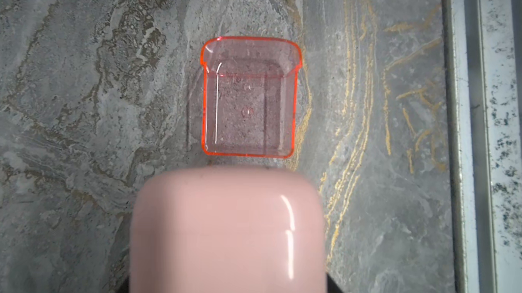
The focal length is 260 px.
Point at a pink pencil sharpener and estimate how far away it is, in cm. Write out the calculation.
Location: (250, 65)
Opposite edges: (204, 94), (296, 98)
Span in the image = sqrt((296 - 204)**2 + (98 - 94)**2) = 92 px
Physical span ~ 6.1 cm
Depth = focal length * physical span / span in the image = 260 * 6.1 / 92 = 17.2 cm
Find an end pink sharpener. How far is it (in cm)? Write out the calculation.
Location: (227, 278)
Opposite edges: (130, 271), (325, 271)
Span in the image = 325 - 130 = 195 px
Physical span ~ 5.0 cm
Depth = focal length * physical span / span in the image = 260 * 5.0 / 195 = 6.7 cm
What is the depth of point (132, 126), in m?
0.17
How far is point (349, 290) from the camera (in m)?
0.16
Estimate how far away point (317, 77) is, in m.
0.17
